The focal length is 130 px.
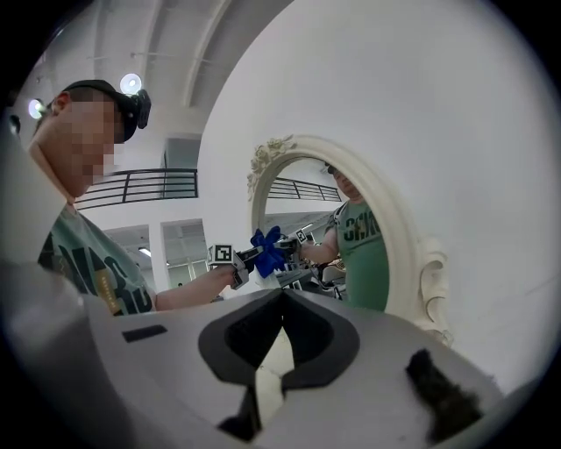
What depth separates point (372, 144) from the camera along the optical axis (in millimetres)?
174

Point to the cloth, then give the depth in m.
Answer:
(268,249), 0.507 m

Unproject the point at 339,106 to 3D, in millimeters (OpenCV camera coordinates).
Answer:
(120, -241, 204)

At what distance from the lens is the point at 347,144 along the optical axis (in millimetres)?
207

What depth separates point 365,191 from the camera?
193 mm

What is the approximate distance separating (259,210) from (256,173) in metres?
0.152

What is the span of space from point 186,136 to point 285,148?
14.388 feet

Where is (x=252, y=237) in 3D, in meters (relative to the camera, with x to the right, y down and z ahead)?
(-0.123, 0.056, 0.550)

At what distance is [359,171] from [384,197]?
0.060m

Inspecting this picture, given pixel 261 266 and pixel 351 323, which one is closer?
pixel 351 323

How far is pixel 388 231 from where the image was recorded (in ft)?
0.560

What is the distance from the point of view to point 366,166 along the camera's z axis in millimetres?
186

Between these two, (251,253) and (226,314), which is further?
(251,253)

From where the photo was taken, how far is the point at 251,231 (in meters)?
0.547

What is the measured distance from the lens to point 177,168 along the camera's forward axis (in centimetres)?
258.6

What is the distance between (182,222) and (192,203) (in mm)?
443

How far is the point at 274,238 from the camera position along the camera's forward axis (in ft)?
1.714

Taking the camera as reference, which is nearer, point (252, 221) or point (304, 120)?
point (304, 120)
